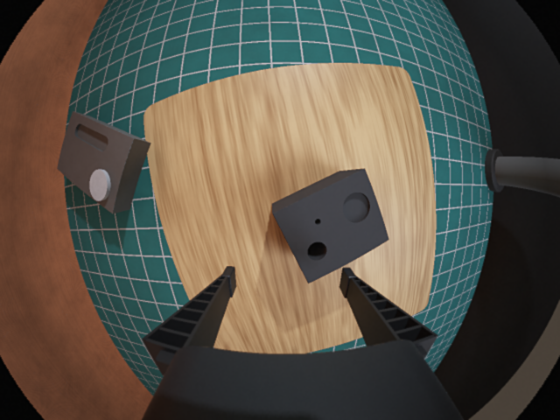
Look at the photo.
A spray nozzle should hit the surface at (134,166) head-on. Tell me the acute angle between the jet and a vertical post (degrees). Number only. 90
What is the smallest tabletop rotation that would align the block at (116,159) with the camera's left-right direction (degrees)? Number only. 25
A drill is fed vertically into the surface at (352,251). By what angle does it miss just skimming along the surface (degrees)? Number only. 90
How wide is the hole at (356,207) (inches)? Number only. 1
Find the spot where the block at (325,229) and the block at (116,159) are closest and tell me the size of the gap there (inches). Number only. 7
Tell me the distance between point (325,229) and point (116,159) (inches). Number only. 9
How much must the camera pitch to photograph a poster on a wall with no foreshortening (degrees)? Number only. 81
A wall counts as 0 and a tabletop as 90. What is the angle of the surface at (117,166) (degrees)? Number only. 90
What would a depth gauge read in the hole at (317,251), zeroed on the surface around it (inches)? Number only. 1
